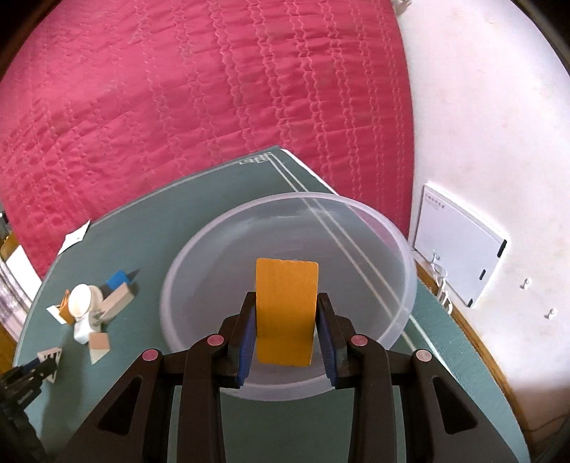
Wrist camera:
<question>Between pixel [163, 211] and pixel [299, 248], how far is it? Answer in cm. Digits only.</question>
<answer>32.1</answer>
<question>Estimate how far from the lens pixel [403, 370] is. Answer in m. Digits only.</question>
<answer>0.062</answer>
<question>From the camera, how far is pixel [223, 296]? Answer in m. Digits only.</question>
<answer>0.206</answer>
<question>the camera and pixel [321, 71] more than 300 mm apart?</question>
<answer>Yes</answer>
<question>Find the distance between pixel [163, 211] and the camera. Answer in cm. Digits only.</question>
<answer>40.2</answer>
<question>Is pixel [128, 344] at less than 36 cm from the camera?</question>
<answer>Yes</answer>
